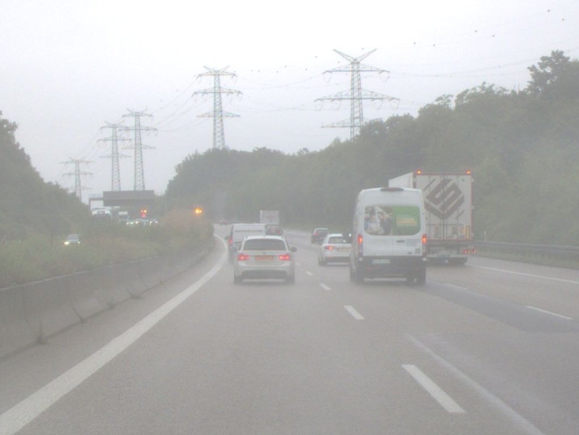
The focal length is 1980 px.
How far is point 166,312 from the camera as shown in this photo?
36.7 m

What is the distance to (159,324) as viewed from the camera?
32575mm

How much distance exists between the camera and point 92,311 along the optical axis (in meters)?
32.4

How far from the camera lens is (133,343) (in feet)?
88.5

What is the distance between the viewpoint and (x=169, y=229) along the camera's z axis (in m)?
62.6

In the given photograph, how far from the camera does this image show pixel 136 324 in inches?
1249
